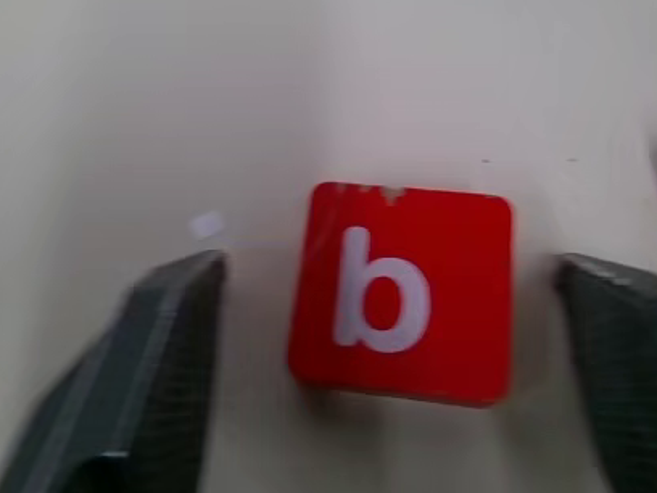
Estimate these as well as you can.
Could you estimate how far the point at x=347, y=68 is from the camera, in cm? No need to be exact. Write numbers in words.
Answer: twelve centimetres
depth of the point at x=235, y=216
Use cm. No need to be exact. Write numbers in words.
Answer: eleven centimetres
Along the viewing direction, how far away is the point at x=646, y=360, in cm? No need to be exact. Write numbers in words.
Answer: eight centimetres
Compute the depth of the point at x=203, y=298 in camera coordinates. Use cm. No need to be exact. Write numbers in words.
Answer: nine centimetres
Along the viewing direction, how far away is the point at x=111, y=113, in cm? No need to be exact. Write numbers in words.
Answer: twelve centimetres
